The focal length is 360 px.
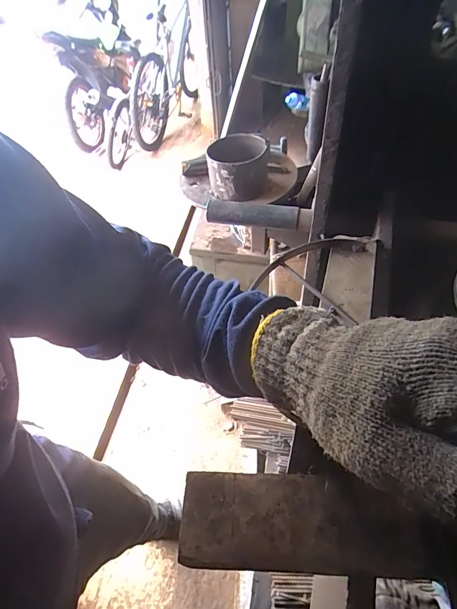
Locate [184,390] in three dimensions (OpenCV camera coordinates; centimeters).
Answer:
(-16.4, 32.1, 135.5)

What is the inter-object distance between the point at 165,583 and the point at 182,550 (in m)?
1.02

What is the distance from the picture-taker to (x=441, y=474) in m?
0.14

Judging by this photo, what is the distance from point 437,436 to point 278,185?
62.6 cm

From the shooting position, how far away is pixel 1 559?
1.231ft

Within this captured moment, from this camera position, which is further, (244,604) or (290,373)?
(244,604)

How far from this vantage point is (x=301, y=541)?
0.21 m

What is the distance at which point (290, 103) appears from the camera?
81.63 inches

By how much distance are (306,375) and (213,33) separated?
2736mm

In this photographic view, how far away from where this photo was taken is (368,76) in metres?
0.34

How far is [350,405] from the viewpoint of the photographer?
16.9 centimetres

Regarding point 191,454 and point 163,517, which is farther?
point 191,454

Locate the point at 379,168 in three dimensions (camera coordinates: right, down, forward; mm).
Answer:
(236, -213, 566)

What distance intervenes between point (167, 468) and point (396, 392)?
1166mm

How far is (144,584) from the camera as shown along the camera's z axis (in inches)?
39.49

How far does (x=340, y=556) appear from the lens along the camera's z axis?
0.664 feet

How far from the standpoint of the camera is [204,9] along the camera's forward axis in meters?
2.23

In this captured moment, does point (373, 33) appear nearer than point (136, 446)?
Yes

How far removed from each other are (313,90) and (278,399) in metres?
0.70

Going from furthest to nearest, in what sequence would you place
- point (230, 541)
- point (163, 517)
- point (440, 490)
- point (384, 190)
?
point (163, 517)
point (384, 190)
point (230, 541)
point (440, 490)

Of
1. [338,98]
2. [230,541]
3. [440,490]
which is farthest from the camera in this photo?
[338,98]

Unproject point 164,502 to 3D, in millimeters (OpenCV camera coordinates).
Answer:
(-191, 588, 1074)

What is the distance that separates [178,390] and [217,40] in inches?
89.86
